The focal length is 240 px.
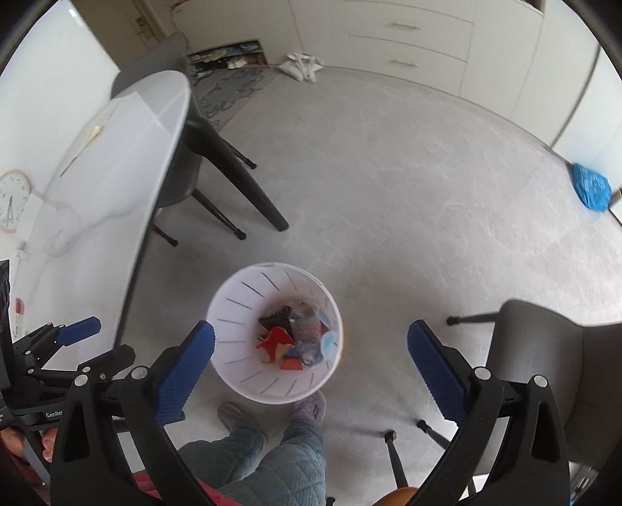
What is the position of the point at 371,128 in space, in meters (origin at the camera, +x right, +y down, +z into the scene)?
(0.346, -0.720, 1.182)

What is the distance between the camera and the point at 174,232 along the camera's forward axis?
3.859 ft

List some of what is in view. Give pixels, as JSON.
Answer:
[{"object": "blue bag", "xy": [591, 187]}]

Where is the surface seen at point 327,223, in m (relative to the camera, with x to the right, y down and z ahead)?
(0.075, -0.143, 1.033)

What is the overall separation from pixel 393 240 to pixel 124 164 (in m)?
0.94

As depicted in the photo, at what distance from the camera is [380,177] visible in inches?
42.03

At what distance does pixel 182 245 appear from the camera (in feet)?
3.72

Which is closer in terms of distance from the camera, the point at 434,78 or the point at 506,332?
the point at 506,332

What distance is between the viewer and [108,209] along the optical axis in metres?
0.27

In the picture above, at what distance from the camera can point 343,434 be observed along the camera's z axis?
0.74 metres

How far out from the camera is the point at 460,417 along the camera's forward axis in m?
0.06

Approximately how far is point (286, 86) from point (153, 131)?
1.57 m

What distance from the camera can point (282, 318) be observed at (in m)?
0.56

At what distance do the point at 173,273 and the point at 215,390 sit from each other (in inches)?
24.23

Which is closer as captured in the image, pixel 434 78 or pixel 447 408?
pixel 447 408

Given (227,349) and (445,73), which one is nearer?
(227,349)

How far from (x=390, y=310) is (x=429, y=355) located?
838mm

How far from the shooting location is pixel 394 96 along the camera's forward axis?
1.25m
